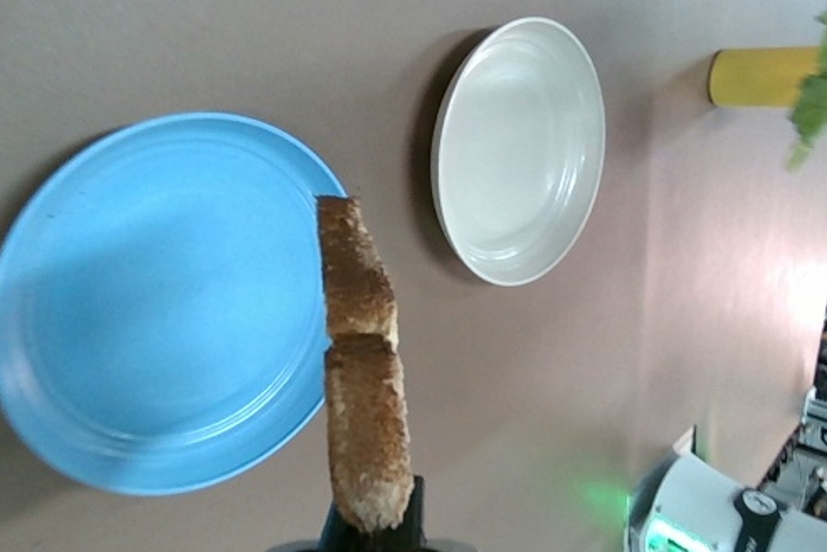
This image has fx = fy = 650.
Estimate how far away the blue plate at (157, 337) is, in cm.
32.8
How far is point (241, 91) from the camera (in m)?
0.352
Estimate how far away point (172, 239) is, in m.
0.336
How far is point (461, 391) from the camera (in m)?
0.548
